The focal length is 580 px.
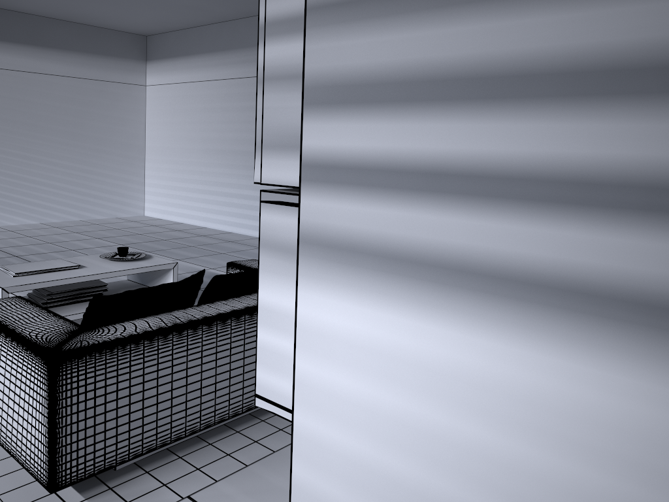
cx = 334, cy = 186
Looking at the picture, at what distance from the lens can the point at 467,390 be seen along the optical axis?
1.94ft

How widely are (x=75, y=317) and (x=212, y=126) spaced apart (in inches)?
205

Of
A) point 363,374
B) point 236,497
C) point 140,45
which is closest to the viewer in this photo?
point 363,374

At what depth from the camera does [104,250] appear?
670 cm

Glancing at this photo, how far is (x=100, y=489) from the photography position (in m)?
2.10

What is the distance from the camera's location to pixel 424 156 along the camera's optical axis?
0.62 m

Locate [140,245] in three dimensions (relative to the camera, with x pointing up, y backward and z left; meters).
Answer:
(-0.72, -7.08, 2.39)

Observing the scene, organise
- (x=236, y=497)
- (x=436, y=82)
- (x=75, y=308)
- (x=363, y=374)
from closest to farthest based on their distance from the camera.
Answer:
(x=436, y=82), (x=363, y=374), (x=236, y=497), (x=75, y=308)

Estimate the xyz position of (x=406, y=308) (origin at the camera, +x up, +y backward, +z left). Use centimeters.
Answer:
(-13, -64, -8)

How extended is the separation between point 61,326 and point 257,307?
1.49m

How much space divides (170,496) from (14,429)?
0.64 metres

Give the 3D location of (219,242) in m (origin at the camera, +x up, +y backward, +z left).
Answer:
(-0.72, -7.47, 1.50)

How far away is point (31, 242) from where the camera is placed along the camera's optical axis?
704 cm

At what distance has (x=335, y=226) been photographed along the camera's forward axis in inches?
27.6

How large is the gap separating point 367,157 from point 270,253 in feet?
1.46

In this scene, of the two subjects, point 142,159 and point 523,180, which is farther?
point 142,159

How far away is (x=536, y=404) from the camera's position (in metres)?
0.54

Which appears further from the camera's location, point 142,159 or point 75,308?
point 142,159

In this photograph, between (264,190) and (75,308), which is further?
(75,308)

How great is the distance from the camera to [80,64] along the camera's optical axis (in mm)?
8926

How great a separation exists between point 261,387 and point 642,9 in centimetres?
89

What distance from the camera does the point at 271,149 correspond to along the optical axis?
1043mm

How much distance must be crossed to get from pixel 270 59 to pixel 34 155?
8.63 m
